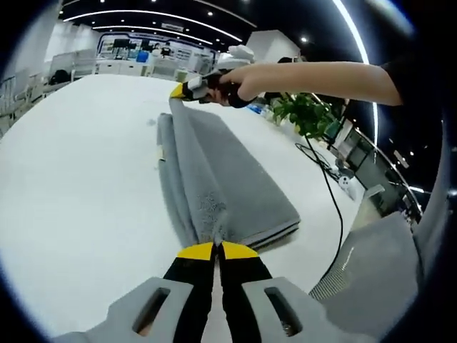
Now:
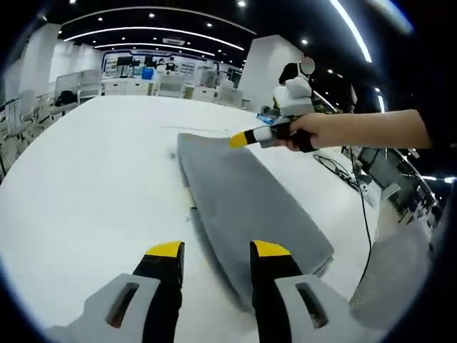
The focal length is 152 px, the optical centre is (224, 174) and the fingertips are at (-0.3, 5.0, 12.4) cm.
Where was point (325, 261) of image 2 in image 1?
[288, 226]
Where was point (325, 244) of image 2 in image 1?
[293, 213]
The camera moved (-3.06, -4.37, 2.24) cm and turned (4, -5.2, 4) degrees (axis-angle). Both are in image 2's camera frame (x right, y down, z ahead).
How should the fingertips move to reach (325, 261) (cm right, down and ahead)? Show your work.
In image 1: (288, 226)
Lens distortion: too large to triangulate
Depth by eye ≈ 15.2 cm
Right of the camera ≈ 14.3 cm
Down from the camera ≈ 12.5 cm
From the fingertips = (right, down, depth) - fingertips = (14.3, 12.5, 15.2) - (-0.3, 5.0, 12.4) = (14.6, 7.5, 2.8) cm
Between the fingers? no
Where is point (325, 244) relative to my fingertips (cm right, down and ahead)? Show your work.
In image 1: (293, 213)
Lens distortion: too large to triangulate
Depth by eye ≈ 18.0 cm
Right of the camera ≈ 16.1 cm
Down from the camera ≈ 11.2 cm
From the fingertips = (right, down, depth) - fingertips = (16.1, 11.2, 18.0) - (-0.3, 5.0, 12.4) = (16.4, 6.2, 5.6) cm
Between the fingers? no
